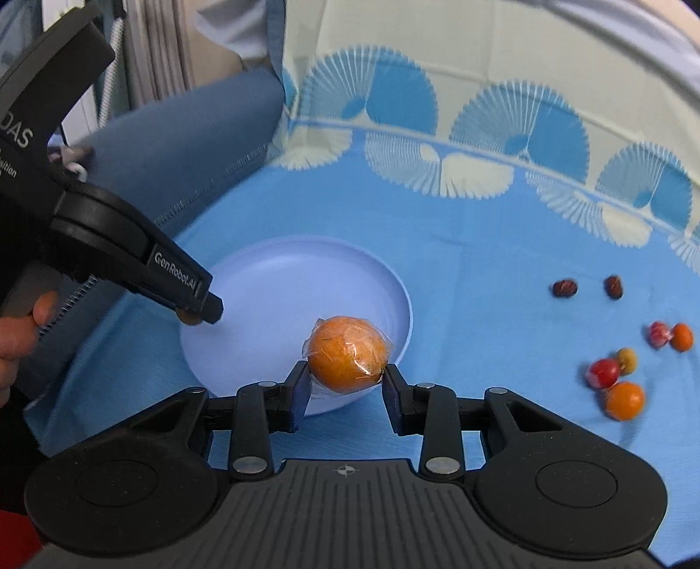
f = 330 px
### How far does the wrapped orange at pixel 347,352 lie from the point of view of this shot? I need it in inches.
Roughly 5.2 inches from the viewpoint.

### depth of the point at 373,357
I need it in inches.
Depth: 5.3 inches.

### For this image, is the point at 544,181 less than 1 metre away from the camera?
yes

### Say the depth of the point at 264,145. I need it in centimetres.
The point at 264,145 sits about 52.8 centimetres away.

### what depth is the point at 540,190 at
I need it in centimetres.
Close to 47.3 centimetres.

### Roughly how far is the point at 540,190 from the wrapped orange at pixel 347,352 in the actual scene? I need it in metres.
About 0.516 metres, straight-line.

